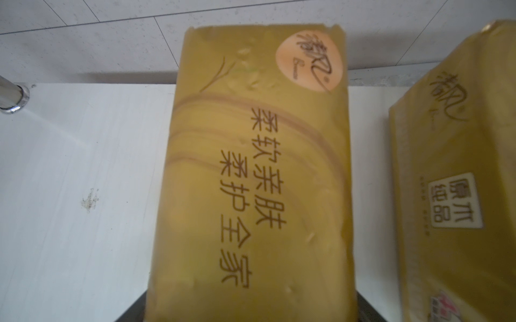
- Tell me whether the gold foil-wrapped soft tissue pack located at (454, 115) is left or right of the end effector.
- I'm going with right.
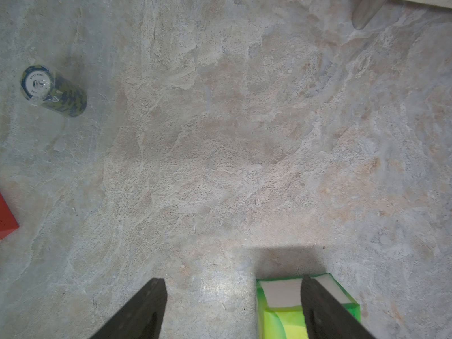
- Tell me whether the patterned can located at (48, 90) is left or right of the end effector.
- I'm going with left.
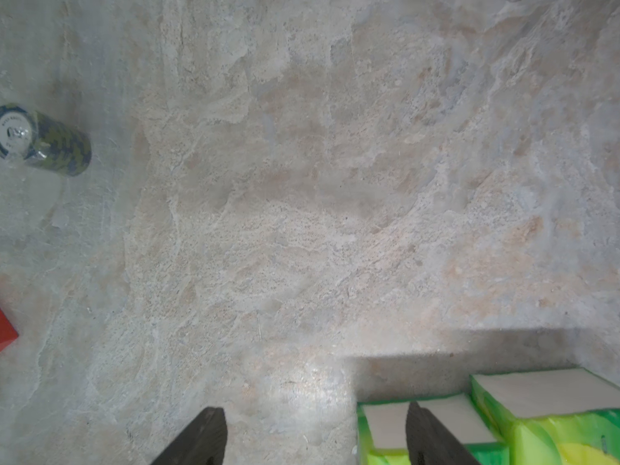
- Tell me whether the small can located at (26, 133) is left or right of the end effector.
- I'm going with left.
